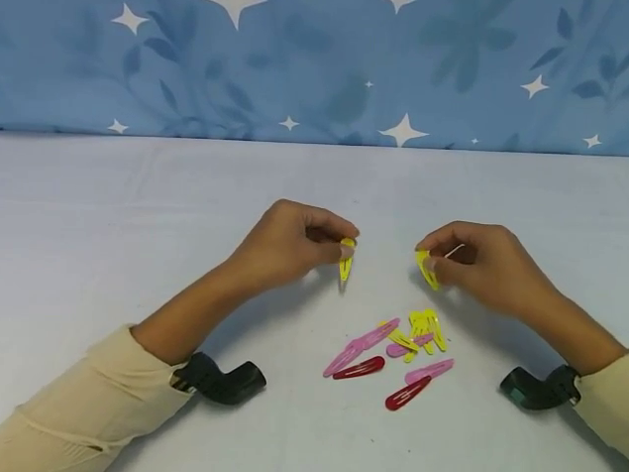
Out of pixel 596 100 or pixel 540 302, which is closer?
pixel 540 302

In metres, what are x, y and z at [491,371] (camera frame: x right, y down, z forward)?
(0.158, 0.135, 0.396)

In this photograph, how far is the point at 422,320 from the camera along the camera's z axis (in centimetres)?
43.2

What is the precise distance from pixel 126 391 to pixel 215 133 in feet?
1.271

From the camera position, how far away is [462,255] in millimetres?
440

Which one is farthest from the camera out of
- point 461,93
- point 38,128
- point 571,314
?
point 38,128

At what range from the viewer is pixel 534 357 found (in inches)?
15.92

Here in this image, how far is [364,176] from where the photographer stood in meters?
0.585

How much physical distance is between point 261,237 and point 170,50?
281 millimetres

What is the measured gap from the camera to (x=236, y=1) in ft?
1.537

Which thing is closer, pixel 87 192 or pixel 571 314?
pixel 571 314

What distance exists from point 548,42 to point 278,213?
348 millimetres

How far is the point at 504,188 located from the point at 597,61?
18.0 centimetres

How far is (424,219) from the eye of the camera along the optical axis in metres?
0.529

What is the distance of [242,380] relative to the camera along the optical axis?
0.373m

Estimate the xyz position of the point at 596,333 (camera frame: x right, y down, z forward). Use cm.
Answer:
(21.5, 8.3, 33.1)

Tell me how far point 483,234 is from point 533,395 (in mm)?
153

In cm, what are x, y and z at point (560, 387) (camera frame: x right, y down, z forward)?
(19.6, 13.5, 34.8)

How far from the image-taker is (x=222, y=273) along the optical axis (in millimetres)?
370

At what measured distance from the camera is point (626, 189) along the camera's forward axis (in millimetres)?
546

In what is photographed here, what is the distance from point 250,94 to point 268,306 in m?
0.277

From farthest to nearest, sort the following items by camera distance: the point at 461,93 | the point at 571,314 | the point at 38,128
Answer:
the point at 38,128, the point at 461,93, the point at 571,314
